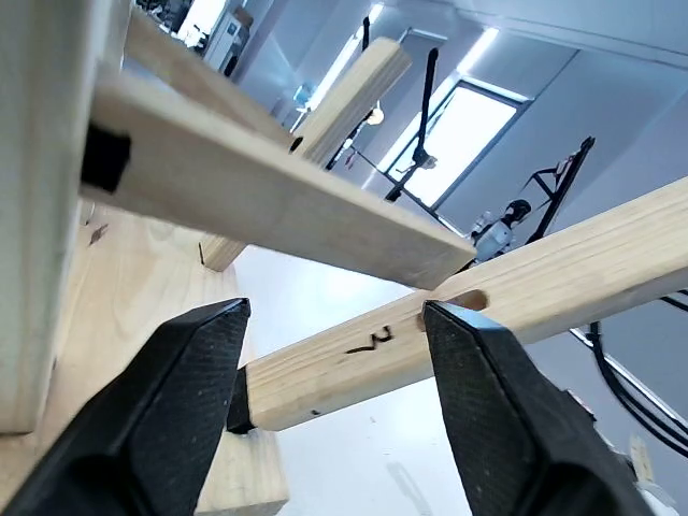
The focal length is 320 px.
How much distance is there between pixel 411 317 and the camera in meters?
0.129

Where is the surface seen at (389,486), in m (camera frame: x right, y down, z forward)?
(0.034, 0.152, 0.243)

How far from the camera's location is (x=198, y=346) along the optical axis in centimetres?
7.0

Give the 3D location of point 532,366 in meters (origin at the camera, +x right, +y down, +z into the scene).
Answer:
(0.036, 0.016, 0.062)

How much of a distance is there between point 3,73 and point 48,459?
6.4 centimetres

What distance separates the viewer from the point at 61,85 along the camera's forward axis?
5.8 cm

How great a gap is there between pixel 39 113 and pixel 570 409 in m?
0.108

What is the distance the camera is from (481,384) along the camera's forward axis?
6.5 cm

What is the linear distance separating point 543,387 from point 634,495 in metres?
0.018

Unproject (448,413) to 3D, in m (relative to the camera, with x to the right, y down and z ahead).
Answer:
(0.026, 0.033, 0.081)

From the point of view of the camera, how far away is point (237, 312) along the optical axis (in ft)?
0.283

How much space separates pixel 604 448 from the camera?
0.052 metres

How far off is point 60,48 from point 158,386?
0.199 ft

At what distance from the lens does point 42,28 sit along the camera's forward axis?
0.170 feet

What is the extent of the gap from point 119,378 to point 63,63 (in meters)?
0.056

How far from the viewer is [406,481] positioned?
260 mm

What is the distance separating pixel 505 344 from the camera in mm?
66
